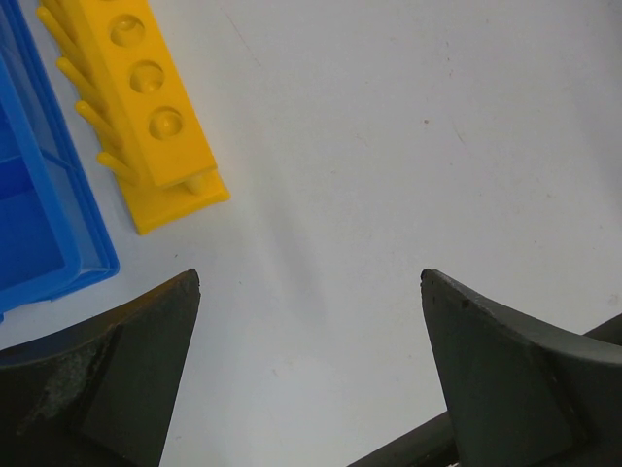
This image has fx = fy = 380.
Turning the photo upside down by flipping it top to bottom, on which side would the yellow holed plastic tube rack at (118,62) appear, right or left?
left

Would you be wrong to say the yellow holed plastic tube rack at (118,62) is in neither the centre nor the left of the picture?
yes

